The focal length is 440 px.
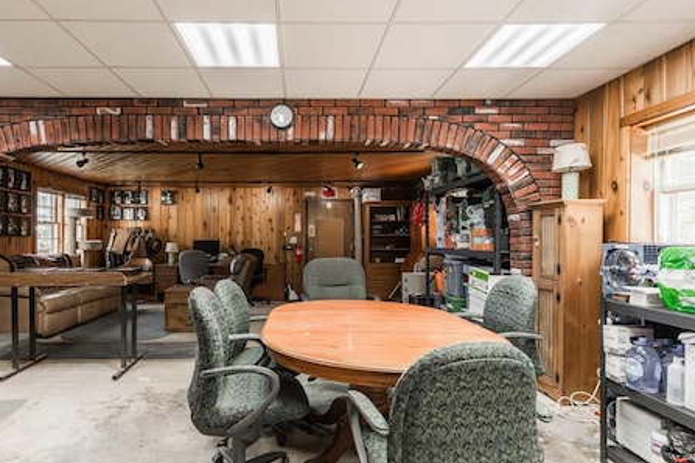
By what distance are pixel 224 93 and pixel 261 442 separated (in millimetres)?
2840

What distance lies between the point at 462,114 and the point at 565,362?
2257mm

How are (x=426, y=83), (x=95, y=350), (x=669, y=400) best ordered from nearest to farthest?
(x=669, y=400) < (x=426, y=83) < (x=95, y=350)

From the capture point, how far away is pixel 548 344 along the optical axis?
148 inches

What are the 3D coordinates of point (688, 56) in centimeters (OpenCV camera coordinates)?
(217, -111, 322)

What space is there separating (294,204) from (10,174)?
16.6 feet

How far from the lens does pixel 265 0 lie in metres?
2.42

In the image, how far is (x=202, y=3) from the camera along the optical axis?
2.41 m

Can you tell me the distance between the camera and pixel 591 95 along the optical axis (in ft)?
13.5

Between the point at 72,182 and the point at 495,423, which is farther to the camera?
the point at 72,182

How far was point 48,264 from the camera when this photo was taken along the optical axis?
6127 mm

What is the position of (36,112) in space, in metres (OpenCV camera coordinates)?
(-2.79, -1.06, 3.74)

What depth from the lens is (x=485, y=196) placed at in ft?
15.7

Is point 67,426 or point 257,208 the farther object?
point 257,208

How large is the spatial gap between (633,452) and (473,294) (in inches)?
86.4

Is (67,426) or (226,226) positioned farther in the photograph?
(226,226)

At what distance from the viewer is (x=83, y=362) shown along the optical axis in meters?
4.21

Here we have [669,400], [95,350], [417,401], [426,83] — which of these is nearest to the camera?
[417,401]

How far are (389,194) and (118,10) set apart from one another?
742cm

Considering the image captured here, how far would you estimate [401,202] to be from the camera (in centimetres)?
944

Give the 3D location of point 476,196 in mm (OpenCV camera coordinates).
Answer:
(1396, -372, 5160)

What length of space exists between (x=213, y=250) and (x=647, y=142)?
7066 mm

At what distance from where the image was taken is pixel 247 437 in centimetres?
191
